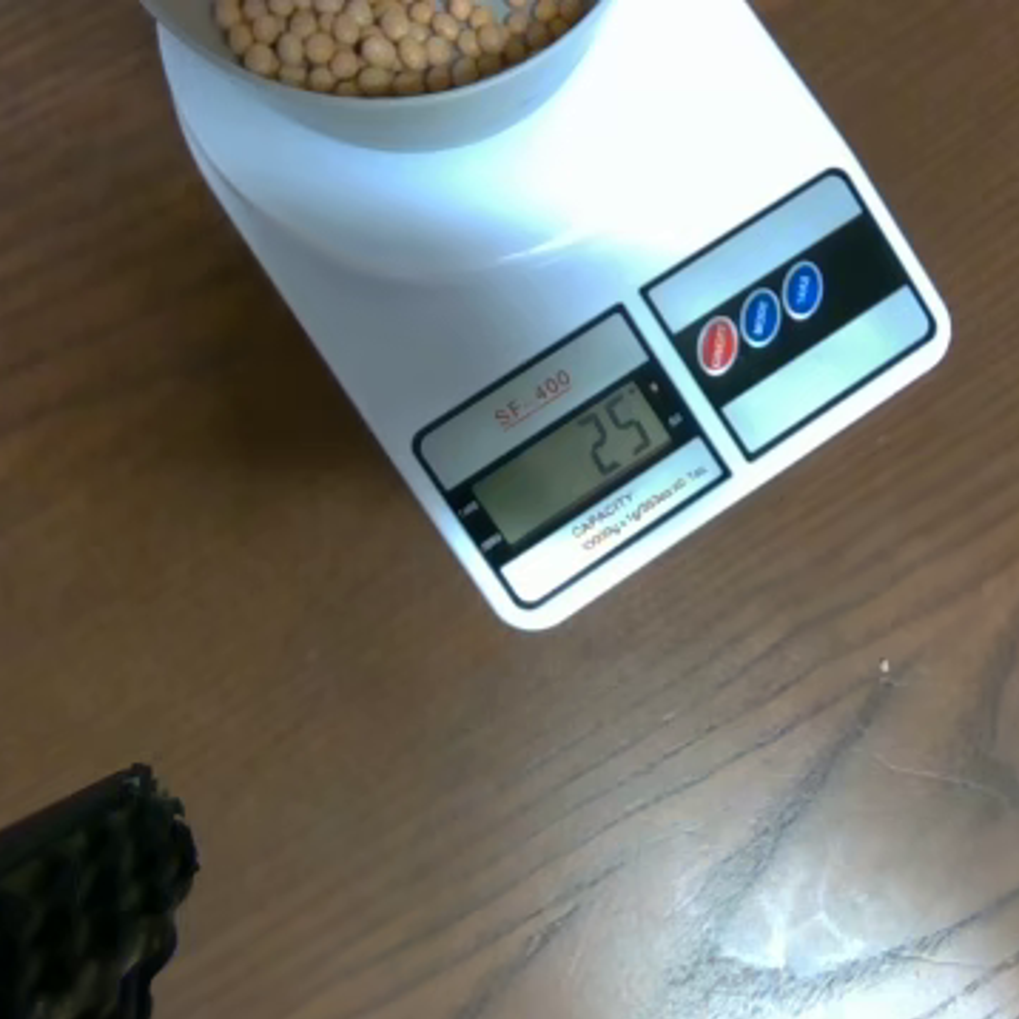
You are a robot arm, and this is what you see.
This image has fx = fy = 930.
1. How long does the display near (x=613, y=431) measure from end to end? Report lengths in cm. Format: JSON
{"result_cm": 5.2}
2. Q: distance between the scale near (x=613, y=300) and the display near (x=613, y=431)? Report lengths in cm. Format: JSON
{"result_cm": 3.5}
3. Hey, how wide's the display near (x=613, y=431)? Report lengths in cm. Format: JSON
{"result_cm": 1.9}
